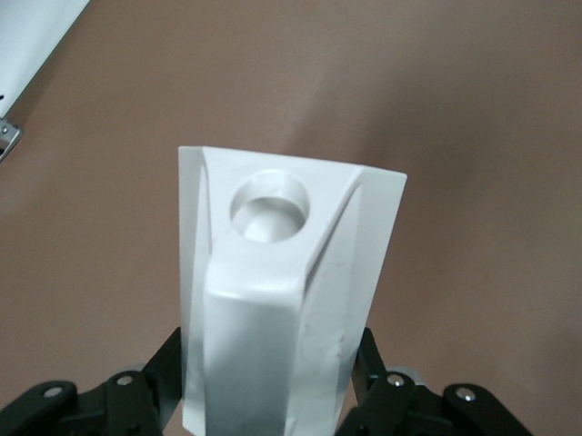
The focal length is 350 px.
For the spot at [415, 246] versus the cup @ [281, 300], the deeper object is the spot at [415, 246].
From the camera's viewpoint, the closer of the spot at [457, 413] and the spot at [167, 306] is the spot at [457, 413].
Measured from the camera, the closer of the spot at [208, 133] and the spot at [346, 252] is the spot at [346, 252].
Relative to the camera, the spot at [547, 195] sits at a depth of twenty-two inches.
The camera is separated from the spot at [154, 286] by twenty-one inches.
